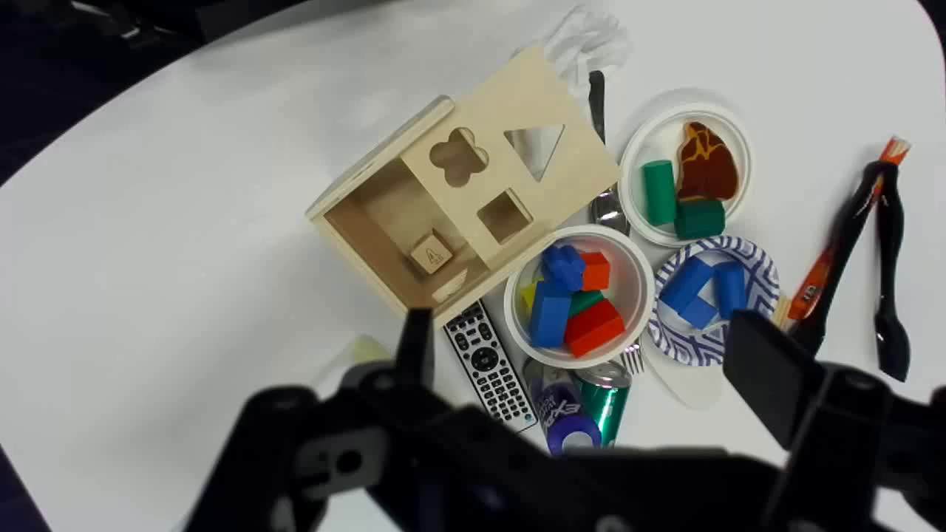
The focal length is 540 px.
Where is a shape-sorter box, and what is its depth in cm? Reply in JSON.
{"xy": [414, 229], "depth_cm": 55.9}
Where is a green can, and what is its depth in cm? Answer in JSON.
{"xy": [606, 400], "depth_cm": 58.8}
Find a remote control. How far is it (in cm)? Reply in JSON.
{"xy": [490, 364], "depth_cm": 61.9}
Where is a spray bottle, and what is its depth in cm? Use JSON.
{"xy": [558, 407], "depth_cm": 52.5}
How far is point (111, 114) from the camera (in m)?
0.51
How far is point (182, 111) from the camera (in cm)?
51.3
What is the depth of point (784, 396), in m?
0.13
